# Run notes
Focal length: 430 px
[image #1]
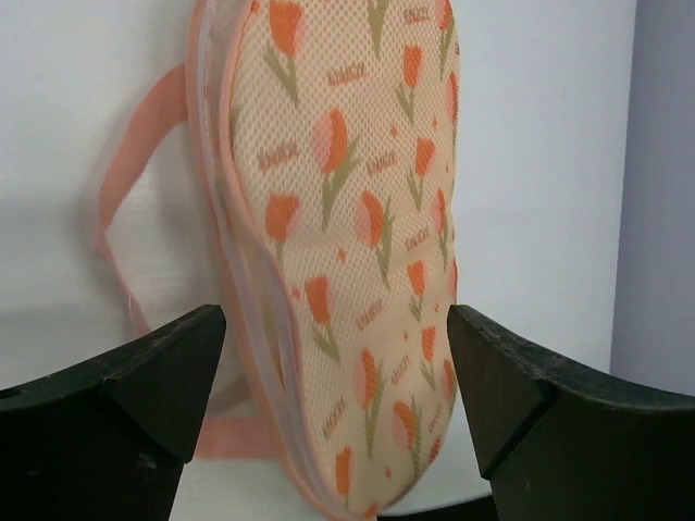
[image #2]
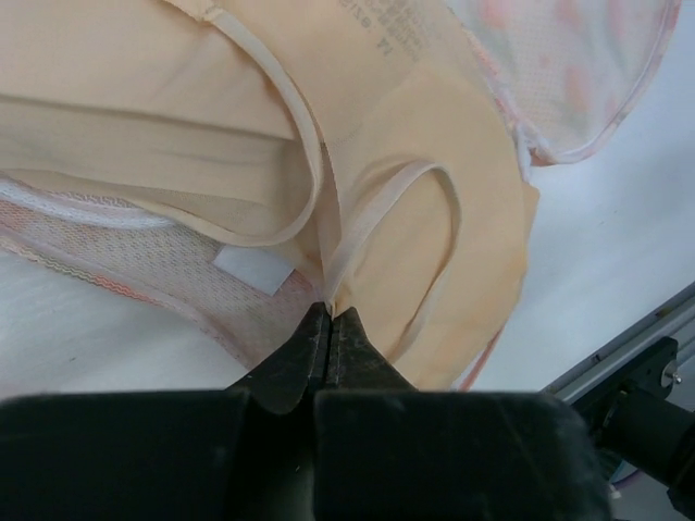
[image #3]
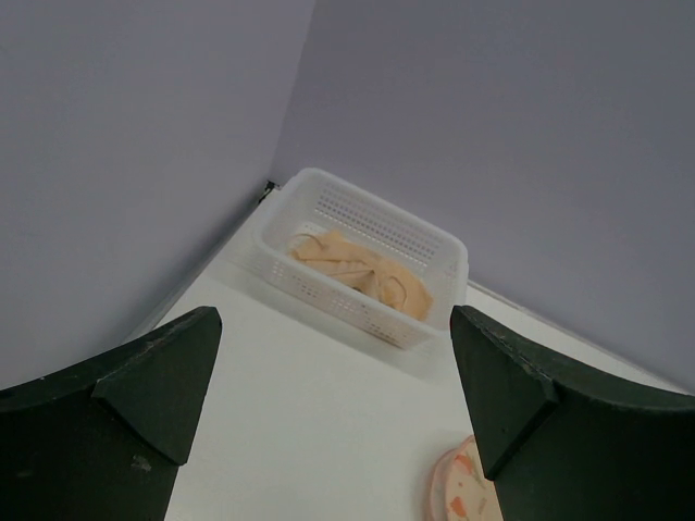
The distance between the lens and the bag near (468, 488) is 534 mm.
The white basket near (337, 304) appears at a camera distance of 667 mm.
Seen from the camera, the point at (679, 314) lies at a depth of 811 mm.
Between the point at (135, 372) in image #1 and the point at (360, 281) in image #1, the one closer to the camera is the point at (135, 372) in image #1.
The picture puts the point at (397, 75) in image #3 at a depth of 700 mm.
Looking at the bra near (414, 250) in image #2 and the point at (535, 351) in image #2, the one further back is the point at (535, 351) in image #2.
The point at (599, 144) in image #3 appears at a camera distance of 668 mm.
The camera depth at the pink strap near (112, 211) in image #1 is 189 mm.
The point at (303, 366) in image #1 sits 187 mm from the camera.
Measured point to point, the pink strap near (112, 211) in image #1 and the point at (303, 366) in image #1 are 109 mm apart.
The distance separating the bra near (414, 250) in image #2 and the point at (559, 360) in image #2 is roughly 213 mm.
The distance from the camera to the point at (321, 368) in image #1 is 196 mm.
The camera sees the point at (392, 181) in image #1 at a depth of 204 mm.
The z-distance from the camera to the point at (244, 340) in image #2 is 170 mm.
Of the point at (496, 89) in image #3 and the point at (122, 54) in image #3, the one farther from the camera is the point at (496, 89) in image #3.
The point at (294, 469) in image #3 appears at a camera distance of 519 mm.
